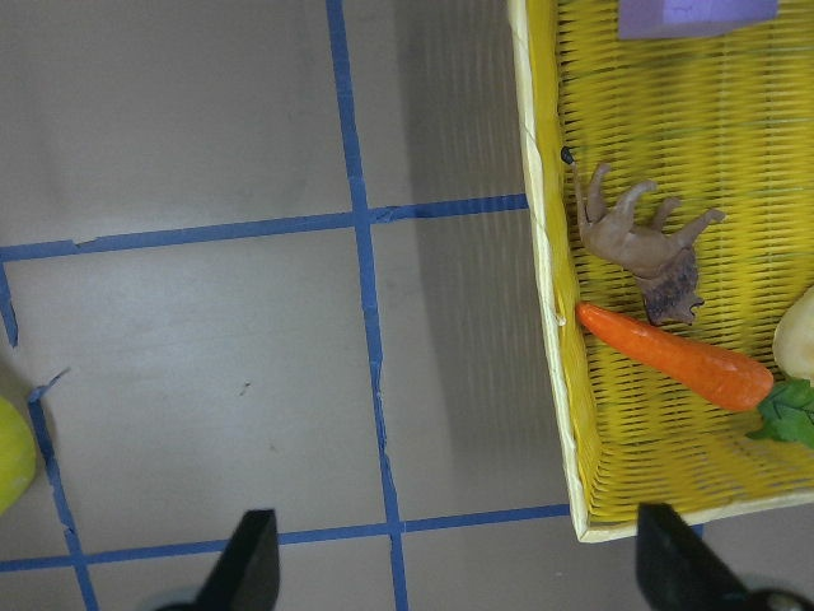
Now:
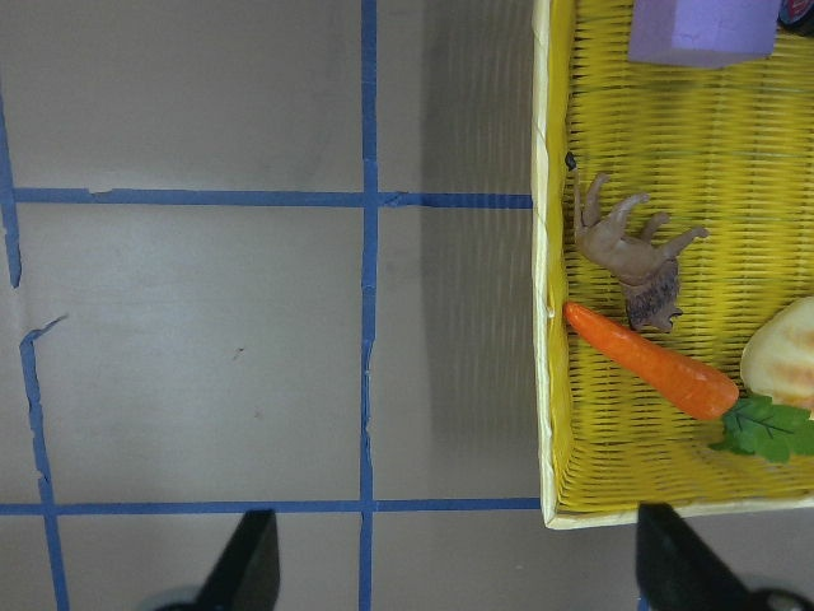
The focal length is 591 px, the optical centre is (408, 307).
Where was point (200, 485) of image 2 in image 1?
[223, 523]
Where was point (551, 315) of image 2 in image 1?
[561, 322]
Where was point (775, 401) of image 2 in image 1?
[812, 384]
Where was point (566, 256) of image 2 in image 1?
[574, 254]
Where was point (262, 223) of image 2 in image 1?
[252, 254]
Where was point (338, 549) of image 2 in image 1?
[371, 573]
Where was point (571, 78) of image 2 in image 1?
[559, 65]
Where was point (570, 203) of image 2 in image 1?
[572, 197]
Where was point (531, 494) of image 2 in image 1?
[564, 501]
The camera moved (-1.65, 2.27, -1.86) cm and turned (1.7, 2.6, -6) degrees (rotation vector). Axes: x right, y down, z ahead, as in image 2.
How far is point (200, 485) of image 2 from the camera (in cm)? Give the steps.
In image 1: (223, 523)
Lens distortion: small
With the camera's turn undone = (223, 523) rotated by (-1.7, -2.6, 6) degrees = (168, 524)
Parallax in y = 524 - 485 = 39 px
Pixels from centre = 524 - 307 = 217 px
Depth = (focal length * move down - pixels from centre * move ahead) / parallax = (591 * 2.27 - 217 * (-1.86)) / 39 = (1341.57 - (-403.62)) / 39 = 1745.19 / 39 = 44.7 cm
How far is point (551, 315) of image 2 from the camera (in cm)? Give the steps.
In image 1: (561, 322)
Lens distortion: small
With the camera's turn undone = (561, 322) rotated by (-1.7, -2.6, 6) degrees = (530, 354)
Parallax in y = 354 - 315 = 39 px
Pixels from centre = 354 - 307 = 47 px
Depth = (focal length * move down - pixels from centre * move ahead) / parallax = (591 * 2.27 - 47 * (-1.86)) / 39 = (1341.57 - (-87.42)) / 39 = 1428.99 / 39 = 36.6 cm
